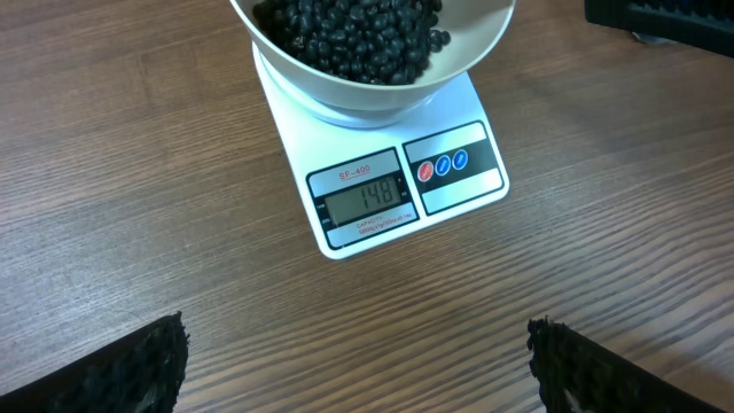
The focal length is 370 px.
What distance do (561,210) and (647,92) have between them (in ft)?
0.504

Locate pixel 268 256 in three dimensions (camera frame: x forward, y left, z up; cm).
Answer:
(26.1, 7.0, -3.4)

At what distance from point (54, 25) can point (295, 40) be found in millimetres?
188

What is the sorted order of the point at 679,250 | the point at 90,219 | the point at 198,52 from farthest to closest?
the point at 679,250 > the point at 198,52 > the point at 90,219

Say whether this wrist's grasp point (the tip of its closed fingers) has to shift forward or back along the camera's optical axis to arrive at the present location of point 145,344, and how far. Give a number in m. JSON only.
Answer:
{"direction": "back", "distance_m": 0.017}

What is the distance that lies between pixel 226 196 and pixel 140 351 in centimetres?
19.9

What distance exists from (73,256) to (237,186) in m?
0.113

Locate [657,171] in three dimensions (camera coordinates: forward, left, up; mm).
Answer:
(327, -257, 32)

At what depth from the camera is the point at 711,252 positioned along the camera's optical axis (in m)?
0.320

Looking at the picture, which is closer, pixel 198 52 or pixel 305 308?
pixel 305 308

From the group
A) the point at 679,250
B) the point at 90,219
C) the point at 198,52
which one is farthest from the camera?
the point at 679,250

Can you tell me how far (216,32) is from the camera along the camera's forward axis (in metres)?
0.287

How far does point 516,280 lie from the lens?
0.287 meters

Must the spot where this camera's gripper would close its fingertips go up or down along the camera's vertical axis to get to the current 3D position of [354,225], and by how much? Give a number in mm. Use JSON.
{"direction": "up", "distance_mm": 21}

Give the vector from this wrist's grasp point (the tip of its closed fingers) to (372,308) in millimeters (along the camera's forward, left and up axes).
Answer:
(171, -4, -38)

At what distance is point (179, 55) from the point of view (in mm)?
279

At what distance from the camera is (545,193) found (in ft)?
1.001

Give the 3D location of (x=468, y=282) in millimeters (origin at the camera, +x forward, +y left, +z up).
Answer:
(281, -76, -57)

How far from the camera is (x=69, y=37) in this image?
26.8 cm

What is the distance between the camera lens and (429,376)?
26.3 centimetres

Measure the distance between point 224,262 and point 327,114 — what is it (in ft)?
0.405

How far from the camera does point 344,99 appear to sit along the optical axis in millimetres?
207

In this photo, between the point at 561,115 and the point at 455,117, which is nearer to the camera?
the point at 455,117

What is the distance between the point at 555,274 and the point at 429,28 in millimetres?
212

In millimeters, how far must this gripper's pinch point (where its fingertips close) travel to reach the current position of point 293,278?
174

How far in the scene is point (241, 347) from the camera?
248mm

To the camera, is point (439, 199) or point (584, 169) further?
point (584, 169)
